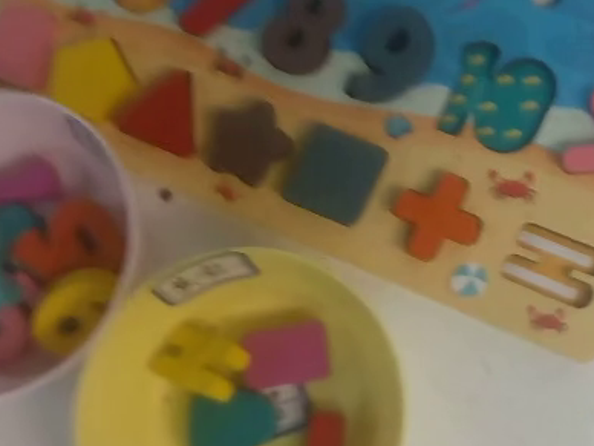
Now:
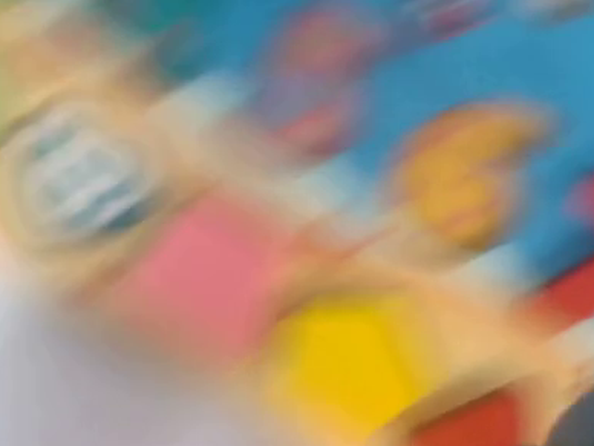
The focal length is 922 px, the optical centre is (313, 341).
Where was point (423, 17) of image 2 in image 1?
out of view
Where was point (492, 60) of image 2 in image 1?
out of view
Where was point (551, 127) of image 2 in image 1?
out of view
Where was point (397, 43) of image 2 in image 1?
out of view
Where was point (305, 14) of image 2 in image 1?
out of view
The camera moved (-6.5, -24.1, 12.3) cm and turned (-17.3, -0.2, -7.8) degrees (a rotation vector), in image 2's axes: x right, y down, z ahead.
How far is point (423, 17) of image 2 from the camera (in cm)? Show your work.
Same point in image 1: out of view, so can't triangulate
Depth by eye ≈ 20.3 cm
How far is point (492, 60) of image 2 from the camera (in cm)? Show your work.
Same point in image 1: out of view, so can't triangulate
Depth by eye ≈ 20.1 cm
